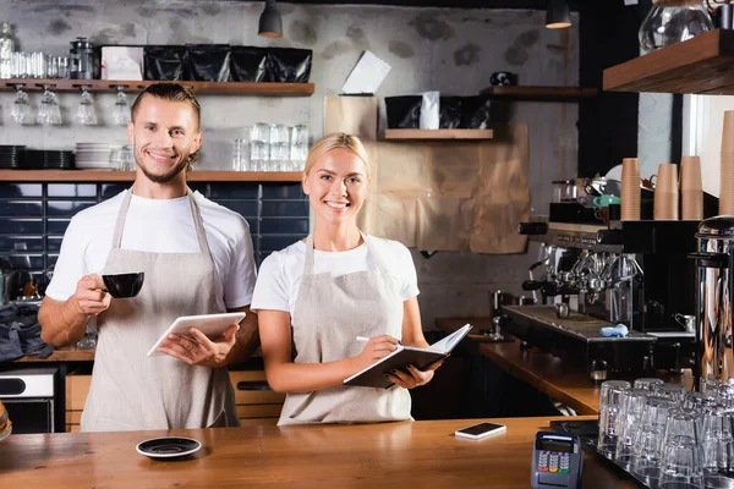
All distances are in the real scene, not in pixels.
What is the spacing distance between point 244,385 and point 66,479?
252 cm

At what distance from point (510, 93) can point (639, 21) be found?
902 millimetres

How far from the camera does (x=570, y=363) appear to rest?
392cm

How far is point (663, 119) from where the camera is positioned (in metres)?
4.84

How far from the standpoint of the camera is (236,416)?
294 centimetres

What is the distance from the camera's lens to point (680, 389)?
203cm

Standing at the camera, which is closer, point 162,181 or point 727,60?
point 727,60

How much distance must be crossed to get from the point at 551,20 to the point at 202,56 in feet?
6.70

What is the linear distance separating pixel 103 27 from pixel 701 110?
140 inches

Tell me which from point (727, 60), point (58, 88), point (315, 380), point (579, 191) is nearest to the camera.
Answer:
point (727, 60)

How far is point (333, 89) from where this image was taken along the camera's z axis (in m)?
5.61

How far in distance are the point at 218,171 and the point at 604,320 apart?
251cm

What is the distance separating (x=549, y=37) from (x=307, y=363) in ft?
12.9

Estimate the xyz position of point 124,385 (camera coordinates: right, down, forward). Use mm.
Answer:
(-767, 446, 2752)

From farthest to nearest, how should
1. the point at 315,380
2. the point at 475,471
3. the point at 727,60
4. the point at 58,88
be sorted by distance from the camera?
the point at 58,88 → the point at 315,380 → the point at 475,471 → the point at 727,60

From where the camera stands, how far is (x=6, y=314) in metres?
4.62

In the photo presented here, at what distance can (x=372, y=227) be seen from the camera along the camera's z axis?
18.8 ft

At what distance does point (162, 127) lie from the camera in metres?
2.75

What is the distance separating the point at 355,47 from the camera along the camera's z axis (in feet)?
18.4

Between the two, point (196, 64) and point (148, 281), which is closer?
point (148, 281)

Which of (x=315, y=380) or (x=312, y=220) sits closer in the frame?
(x=315, y=380)

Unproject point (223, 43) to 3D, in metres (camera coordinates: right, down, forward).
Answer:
(-0.90, -1.26, 5.47)

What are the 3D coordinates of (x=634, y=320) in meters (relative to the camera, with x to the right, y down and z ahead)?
(1.10, 0.32, 3.60)
